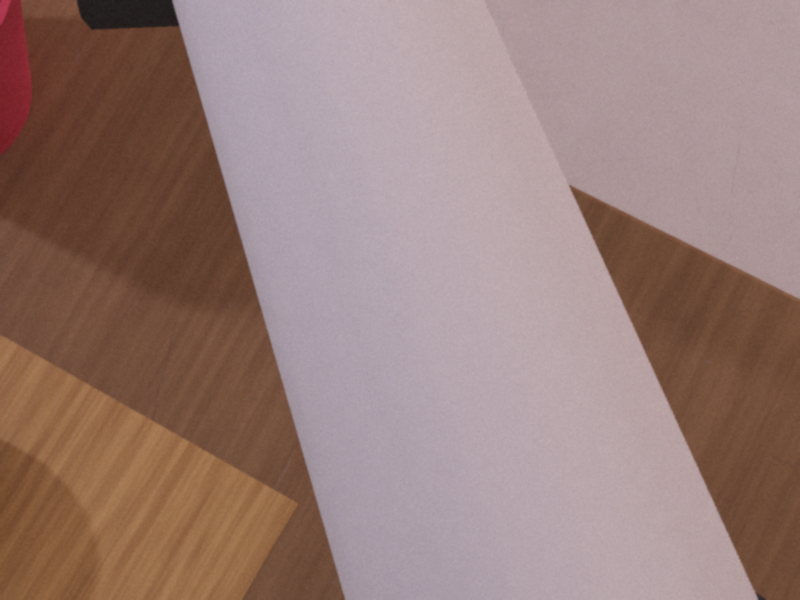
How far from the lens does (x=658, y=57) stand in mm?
1708

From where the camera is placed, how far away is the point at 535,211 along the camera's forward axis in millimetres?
487

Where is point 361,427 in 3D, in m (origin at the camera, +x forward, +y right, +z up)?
(0.455, -0.008, -0.027)

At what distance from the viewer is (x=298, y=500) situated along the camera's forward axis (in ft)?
2.57

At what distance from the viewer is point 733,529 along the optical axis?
0.78 metres

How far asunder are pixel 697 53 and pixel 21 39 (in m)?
1.02

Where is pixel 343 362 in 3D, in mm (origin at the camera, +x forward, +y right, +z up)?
(468, -12, -13)

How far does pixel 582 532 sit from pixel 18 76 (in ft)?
1.36

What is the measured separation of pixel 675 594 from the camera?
0.41 metres

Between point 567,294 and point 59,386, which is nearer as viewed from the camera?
point 567,294

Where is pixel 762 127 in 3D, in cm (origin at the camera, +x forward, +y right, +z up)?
(169.2, 28.1, 13.3)

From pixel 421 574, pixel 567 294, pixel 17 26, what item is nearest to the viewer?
pixel 421 574

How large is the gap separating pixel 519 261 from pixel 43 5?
1.346 feet

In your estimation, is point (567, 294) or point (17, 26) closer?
point (567, 294)

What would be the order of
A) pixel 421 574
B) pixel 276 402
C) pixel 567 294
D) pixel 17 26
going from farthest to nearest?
pixel 276 402
pixel 17 26
pixel 567 294
pixel 421 574

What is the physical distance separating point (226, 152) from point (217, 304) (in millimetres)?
259

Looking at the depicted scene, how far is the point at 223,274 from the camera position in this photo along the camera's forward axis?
31.71 inches

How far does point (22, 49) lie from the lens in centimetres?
76.8

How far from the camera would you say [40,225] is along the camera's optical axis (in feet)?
2.66

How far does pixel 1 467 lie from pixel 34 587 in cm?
4.5

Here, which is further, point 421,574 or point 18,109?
point 18,109

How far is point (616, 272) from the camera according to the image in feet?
2.64

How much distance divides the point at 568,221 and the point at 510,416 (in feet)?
0.24
